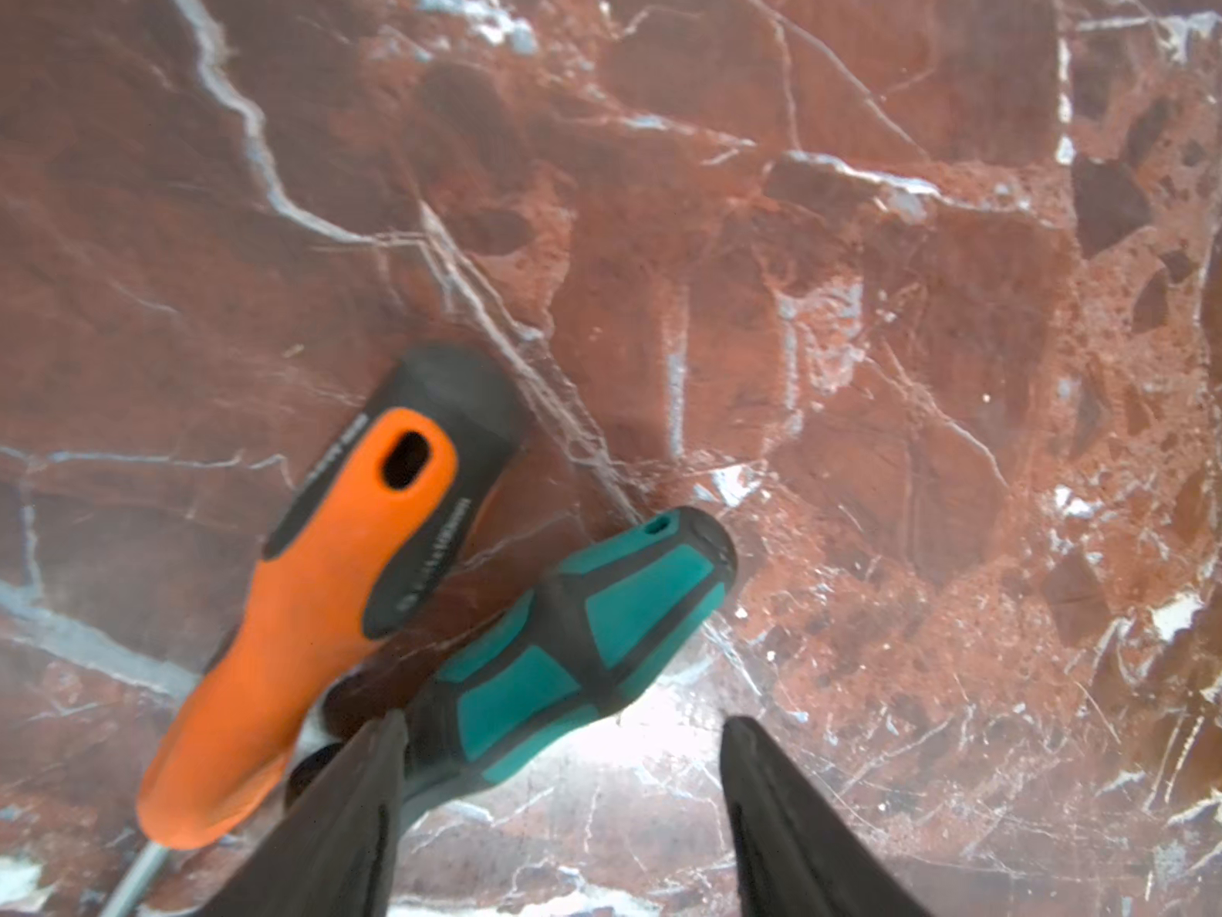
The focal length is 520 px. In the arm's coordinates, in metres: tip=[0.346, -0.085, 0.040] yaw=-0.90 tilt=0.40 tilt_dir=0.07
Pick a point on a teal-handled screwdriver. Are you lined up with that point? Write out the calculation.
Teal-handled screwdriver: at (591, 635)
Going straight down, the gripper lands at: (558, 742)
Gap right in the picture ≈ 0.006 m
Gap up in the picture ≈ 0.019 m
Picture right, in the arm's axes = (cos(yaw), sin(yaw)) = (cos(-0.90), sin(-0.90)) = (0.622, -0.783)
Picture up, in the arm's axes = (-sin(yaw), cos(yaw)) = (0.783, 0.622)
Move = gap right × picture right + gap up × picture up = 0.006 × (0.622, -0.783) + 0.019 × (0.783, 0.622) = (0.019, 0.007) m
Goal = tip + move = (0.346, -0.085) + (0.019, 0.007) = (0.365, -0.078) m
Distance to move = √(0.019² + 0.007²) = 0.02025 m
Lined up (within 0.02 m)? 0.02025 ≥ 0.02, so no
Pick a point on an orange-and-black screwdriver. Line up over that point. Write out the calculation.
Orange-and-black screwdriver: at (370, 532)
Going straight down, the gripper lands at: (558, 742)
Gap right in the picture ≈ -0.031 m
Gap up in the picture ≈ 0.040 m
Picture right, in the arm's axes = (cos(yaw), sin(yaw)) = (cos(-0.90), sin(-0.90)) = (0.622, -0.783)
Picture up, in the arm's axes = (-sin(yaw), cos(yaw)) = (0.783, 0.622)
Move = gap right × picture right + gap up × picture up = -0.031 × (0.622, -0.783) + 0.040 × (0.783, 0.622) = (0.012, 0.049) m
Goal = tip + move = (0.346, -0.085) + (0.012, 0.049) = (0.358, -0.036) m
Distance to move = √(0.012² + 0.049²) = 0.050 m
Lined up before the move (within 0.02 m)? 0.050 ≥ 0.02, so no
